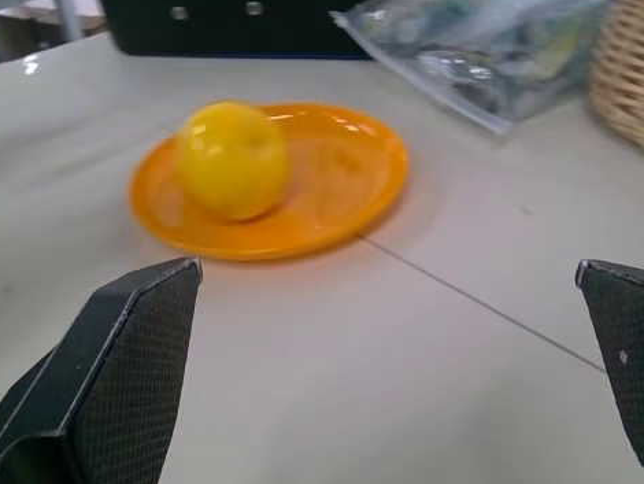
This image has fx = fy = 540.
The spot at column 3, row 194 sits 41.0 centimetres from the camera.
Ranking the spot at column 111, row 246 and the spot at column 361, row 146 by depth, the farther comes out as the spot at column 361, row 146.
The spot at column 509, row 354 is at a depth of 25.2 centimetres.
